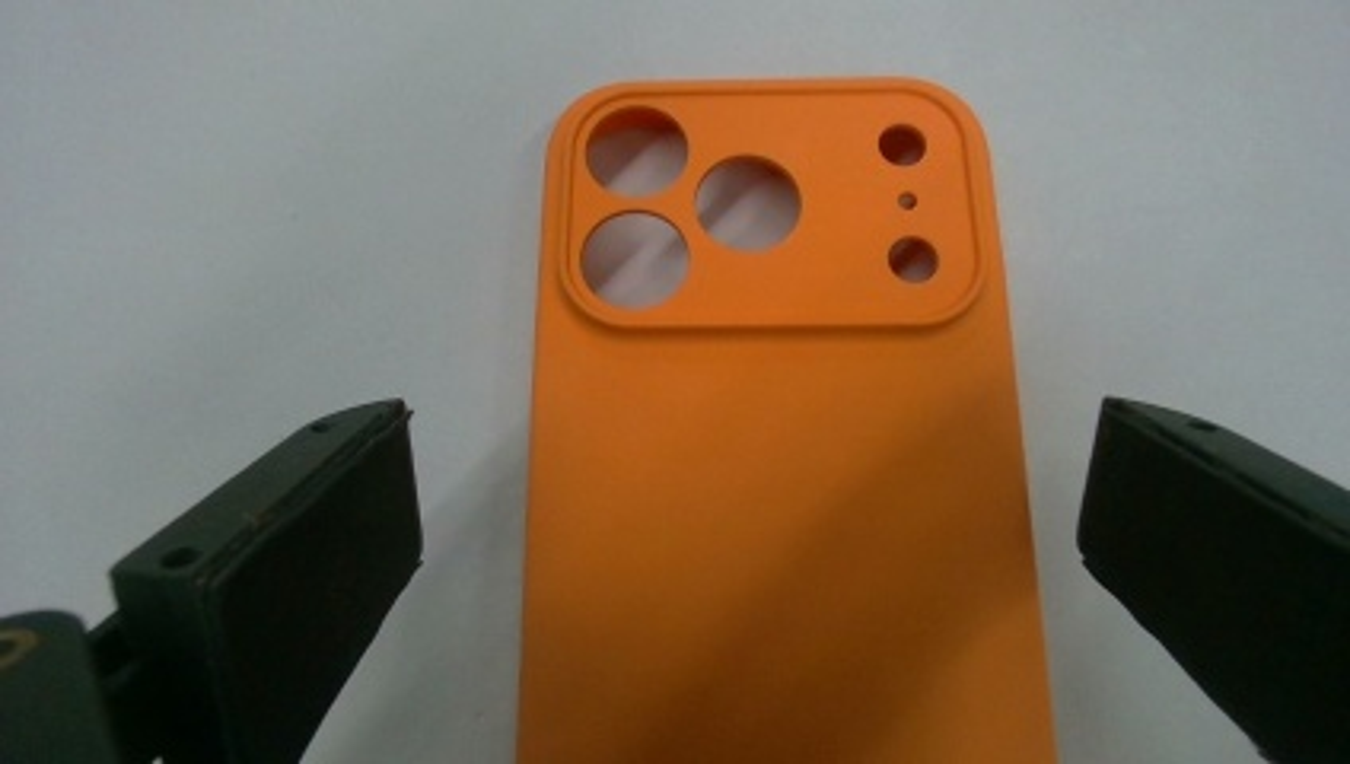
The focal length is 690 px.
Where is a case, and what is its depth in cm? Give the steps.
Position in the image: (781, 479)
Edges: (533, 421), (1017, 421)
Apparent size = 1017 - 533 = 484 px
Real size ≈ 7.4 cm
Depth = focal length · real size / apparent size = 690 · 7.4 / 484 = 10.5 cm
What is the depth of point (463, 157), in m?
0.130
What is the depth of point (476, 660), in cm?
11.0
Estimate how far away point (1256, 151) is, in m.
0.125
